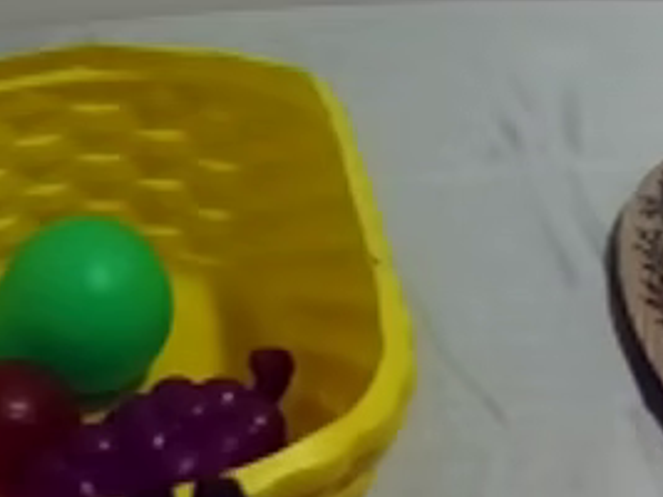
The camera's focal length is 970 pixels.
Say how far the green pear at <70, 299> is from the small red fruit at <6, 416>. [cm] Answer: 5.0 cm
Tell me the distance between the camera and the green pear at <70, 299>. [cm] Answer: 33.2 cm
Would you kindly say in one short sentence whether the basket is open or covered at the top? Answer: The basket is open at the top.
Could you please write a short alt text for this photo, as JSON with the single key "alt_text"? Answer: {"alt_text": "A yellow basket holding purple grapes, a rounded green item and a dark red item, on a pale surface"}
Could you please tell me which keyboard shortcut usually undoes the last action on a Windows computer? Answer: Ctrl + Z
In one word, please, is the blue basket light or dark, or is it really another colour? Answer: Yellow
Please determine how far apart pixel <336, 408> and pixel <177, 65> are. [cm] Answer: 15.3 cm
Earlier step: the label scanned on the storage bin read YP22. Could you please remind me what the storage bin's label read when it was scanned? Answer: It read YP22.
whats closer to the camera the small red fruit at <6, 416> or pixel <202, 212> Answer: The small red fruit at <6, 416>
